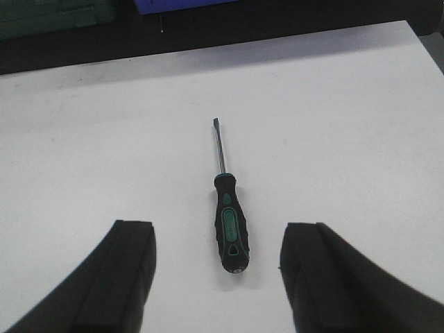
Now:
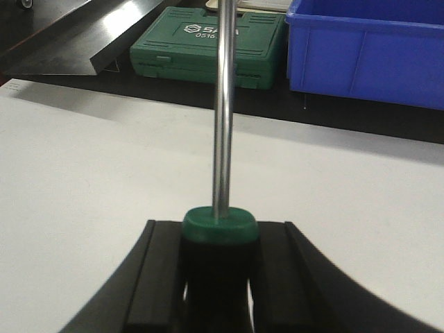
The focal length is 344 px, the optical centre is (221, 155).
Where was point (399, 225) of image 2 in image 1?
[299, 139]
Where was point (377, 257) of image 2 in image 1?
[279, 186]
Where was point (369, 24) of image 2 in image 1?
out of view
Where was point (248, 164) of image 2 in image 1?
[105, 123]
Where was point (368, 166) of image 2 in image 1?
[251, 80]
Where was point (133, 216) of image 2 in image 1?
out of view
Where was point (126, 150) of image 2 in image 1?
out of view
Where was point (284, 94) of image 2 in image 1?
[134, 22]
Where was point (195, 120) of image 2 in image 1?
[30, 87]
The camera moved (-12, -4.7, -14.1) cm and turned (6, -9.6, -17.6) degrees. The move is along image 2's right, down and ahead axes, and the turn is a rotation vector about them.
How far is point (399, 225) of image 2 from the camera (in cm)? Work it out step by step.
In image 1: (299, 139)
Lens distortion: small
Corrected for the turn = (299, 139) rotated by (-6, 9.6, 17.6) degrees = (358, 210)
Shift in x = 358 - 399 = -41 px
Pixels from centre = 358 - 221 = 137 px
Depth = (focal length * move right - pixels from centre * move ahead) / shift = (344 * (-12) - 137 * (-14.1)) / (-41) = (-4128 - (-1931.7)) / (-41) = -2196.3 / (-41) = 53.6 cm
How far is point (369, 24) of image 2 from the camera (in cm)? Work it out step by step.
In image 1: out of view, so can't triangulate
Depth by eye: about 60.7 cm
